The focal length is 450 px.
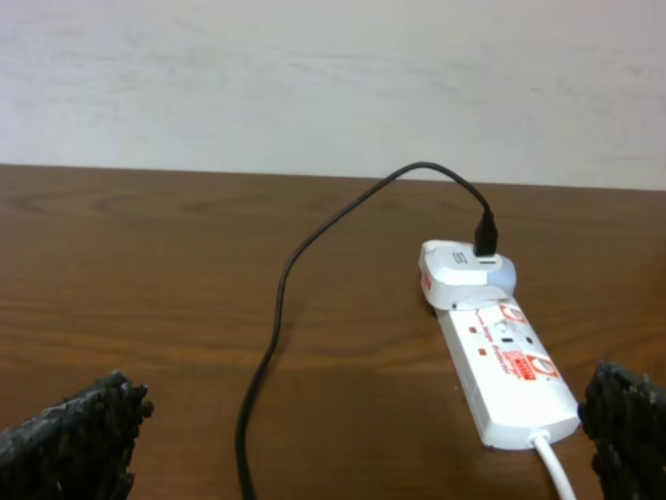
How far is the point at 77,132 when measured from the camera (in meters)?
0.58

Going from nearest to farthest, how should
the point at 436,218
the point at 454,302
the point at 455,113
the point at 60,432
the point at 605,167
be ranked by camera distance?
the point at 60,432 < the point at 454,302 < the point at 436,218 < the point at 455,113 < the point at 605,167

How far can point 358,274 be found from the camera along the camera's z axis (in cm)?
42.2

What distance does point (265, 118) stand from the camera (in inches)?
22.60

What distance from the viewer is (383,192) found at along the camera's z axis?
580 millimetres

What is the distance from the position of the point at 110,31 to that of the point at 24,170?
8.45 inches

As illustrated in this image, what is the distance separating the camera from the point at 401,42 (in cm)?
52.9

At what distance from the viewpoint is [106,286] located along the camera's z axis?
39.0cm

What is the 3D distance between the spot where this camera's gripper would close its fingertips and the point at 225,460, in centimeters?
19.6

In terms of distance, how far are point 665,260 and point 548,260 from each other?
0.440 feet

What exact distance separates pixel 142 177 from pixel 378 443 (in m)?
0.47

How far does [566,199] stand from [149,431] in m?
0.56

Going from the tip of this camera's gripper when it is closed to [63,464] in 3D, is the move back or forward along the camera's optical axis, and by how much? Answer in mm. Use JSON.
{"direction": "back", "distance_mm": 21}

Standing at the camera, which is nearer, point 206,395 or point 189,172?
point 206,395

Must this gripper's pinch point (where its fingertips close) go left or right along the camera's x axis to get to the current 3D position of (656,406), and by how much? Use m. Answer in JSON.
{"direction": "right", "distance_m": 0.052}

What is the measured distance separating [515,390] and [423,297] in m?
0.13

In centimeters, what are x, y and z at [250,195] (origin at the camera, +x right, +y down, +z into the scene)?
(-10.0, -6.7, 55.5)

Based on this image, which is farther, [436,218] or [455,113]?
[455,113]

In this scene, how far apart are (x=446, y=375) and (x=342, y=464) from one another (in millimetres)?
102

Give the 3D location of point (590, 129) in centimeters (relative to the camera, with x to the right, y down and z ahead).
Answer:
(34.6, -16.1, 58.7)

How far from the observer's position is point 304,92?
55.8 cm

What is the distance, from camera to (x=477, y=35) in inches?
20.71

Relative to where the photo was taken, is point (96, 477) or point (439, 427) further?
point (439, 427)

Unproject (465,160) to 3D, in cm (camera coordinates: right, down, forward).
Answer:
(18.1, -12.2, 60.6)

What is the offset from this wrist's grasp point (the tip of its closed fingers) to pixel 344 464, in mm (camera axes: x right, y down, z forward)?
(4, 89, 165)

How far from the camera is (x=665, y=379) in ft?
1.06

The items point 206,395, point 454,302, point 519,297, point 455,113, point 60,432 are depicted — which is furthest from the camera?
point 455,113
